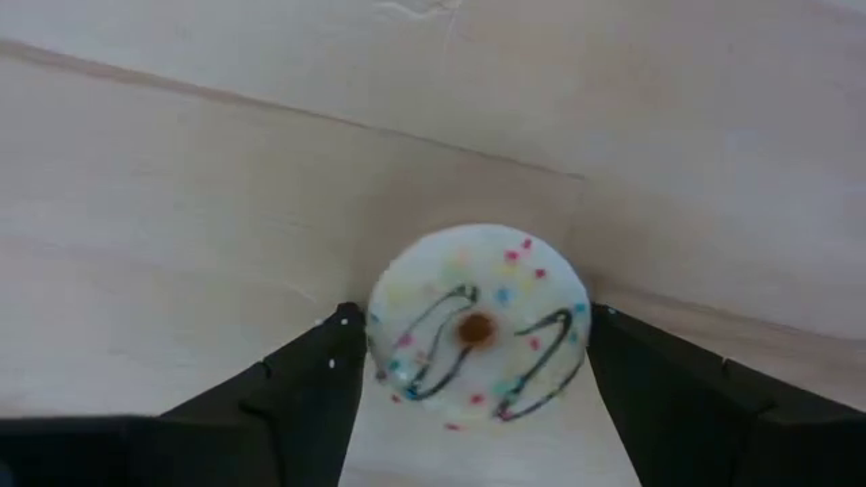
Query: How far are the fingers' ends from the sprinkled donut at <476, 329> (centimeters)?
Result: approximately 1.5 centimeters
